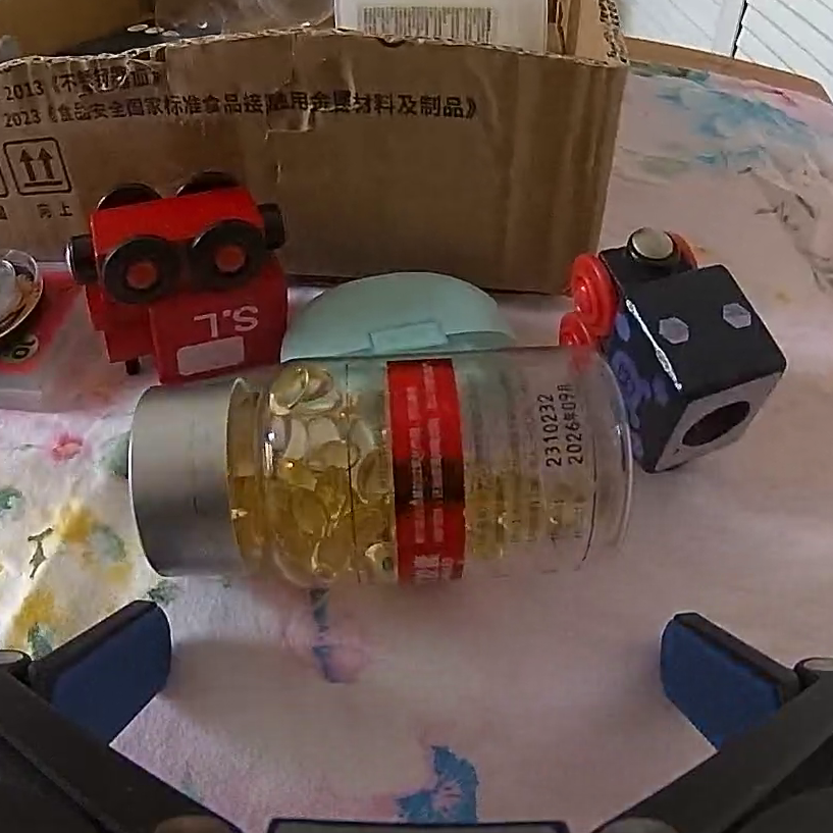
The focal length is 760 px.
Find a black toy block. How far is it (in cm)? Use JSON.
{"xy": [689, 354], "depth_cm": 14.4}
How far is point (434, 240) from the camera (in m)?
0.202
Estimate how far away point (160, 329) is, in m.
0.178
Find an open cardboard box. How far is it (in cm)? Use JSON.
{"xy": [343, 150], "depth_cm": 18.4}
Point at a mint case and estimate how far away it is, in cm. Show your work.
Position in the image: (394, 328)
Edges: (293, 319), (499, 309)
Apparent size = sqrt((499 - 293)**2 + (319 - 309)**2) = 206 px
Real size ~ 5.2 cm
Depth = focal length * real size / apparent size = 760 * 5.2 / 206 = 19.2 cm
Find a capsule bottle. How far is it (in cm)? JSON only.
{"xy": [383, 466], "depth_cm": 13.0}
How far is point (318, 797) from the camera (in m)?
0.129
